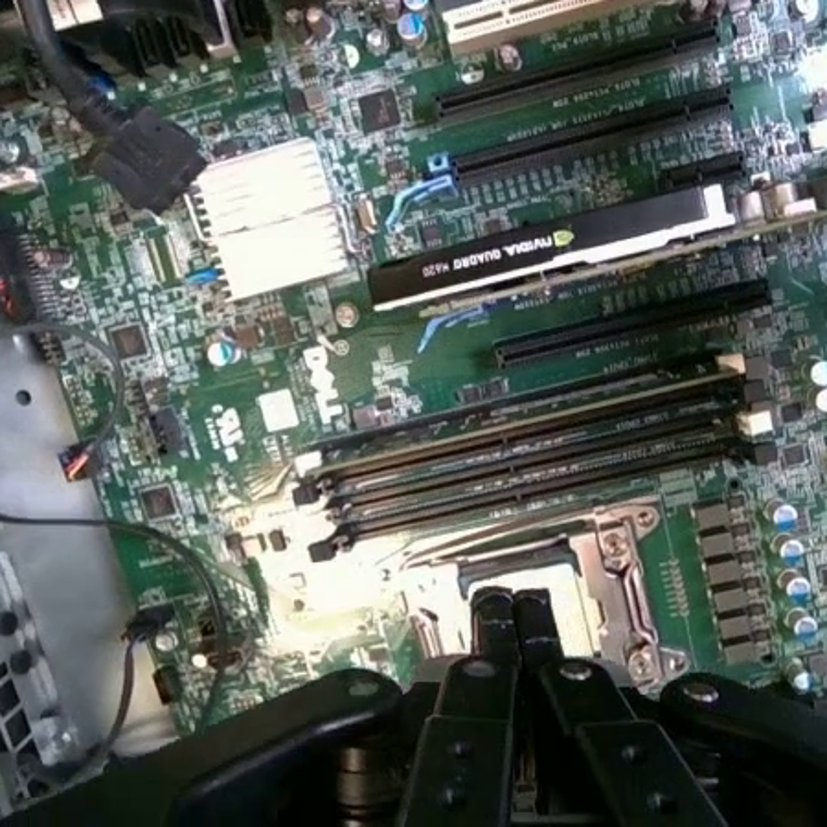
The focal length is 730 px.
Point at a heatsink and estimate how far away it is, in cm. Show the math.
Position in the image: (263, 206)
Edge pixels: (247, 155), (291, 286)
Size in pixels = √((291 - 247)² + (286 - 155)²) = 138 px
Actual size ≈ 4.4 cm
Distance from the camera = focal length × actual size / size in pixels = 730 × 4.4 / 138 = 23.3 cm
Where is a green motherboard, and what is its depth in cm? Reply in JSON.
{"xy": [247, 385], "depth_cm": 25.6}
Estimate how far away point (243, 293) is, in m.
0.241
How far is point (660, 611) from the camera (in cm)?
26.0
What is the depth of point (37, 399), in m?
0.277
